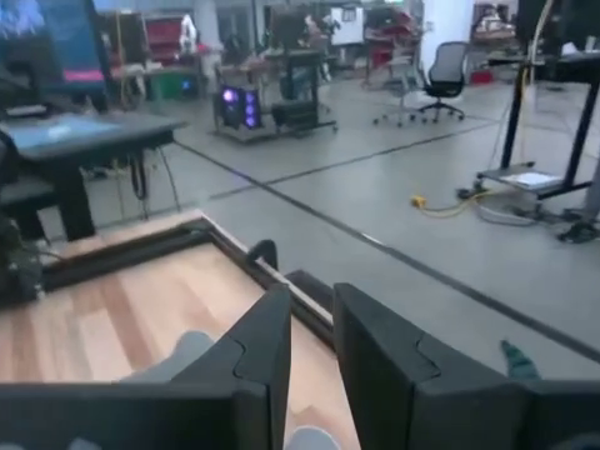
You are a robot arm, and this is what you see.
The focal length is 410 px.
The depth at the spot at pixel column 373, row 393 is 0.08 m.
The depth at the spot at pixel column 29, row 309 is 0.61 m.
The depth at the spot at pixel column 521, row 93 is 3.06 m.
